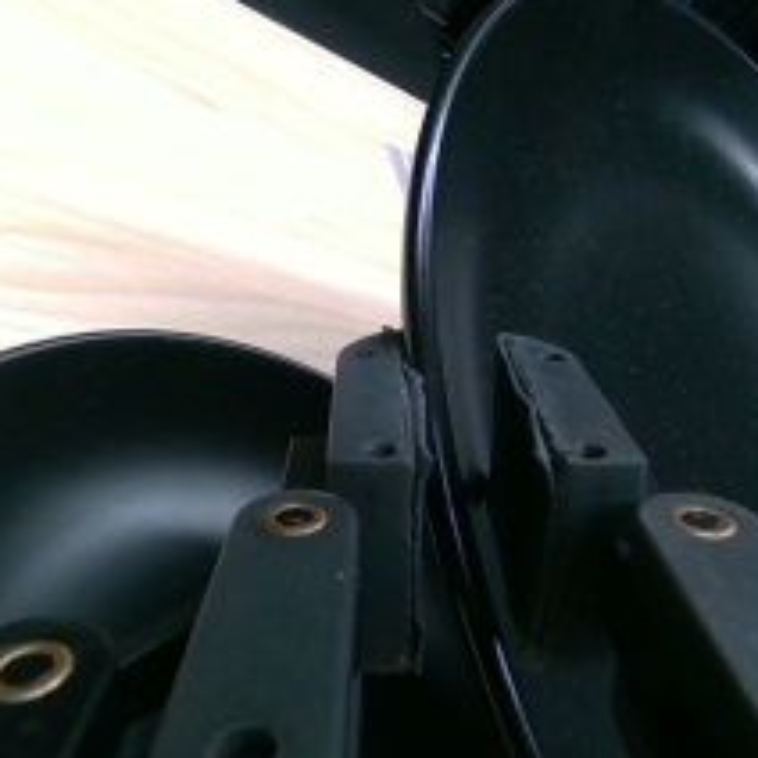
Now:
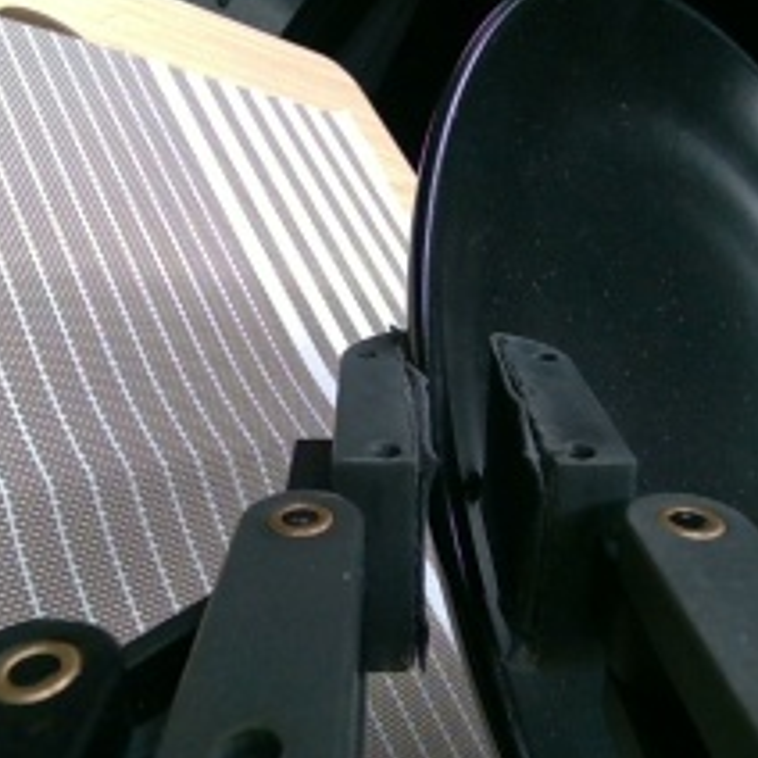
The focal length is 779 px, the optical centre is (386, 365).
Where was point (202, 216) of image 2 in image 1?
hidden
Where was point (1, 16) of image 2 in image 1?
hidden
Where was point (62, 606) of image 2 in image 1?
hidden
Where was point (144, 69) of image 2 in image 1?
hidden
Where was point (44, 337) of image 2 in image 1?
hidden
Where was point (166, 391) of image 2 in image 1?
hidden
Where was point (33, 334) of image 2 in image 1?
hidden
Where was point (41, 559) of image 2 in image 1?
hidden
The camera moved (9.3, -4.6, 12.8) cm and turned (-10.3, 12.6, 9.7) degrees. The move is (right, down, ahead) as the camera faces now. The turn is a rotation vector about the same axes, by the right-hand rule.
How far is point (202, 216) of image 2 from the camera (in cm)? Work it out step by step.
Same point in image 1: hidden, so can't triangulate
Depth by eye ≈ 34.4 cm
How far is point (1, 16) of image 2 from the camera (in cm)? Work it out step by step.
Same point in image 1: hidden, so can't triangulate
Depth by eye ≈ 33.7 cm
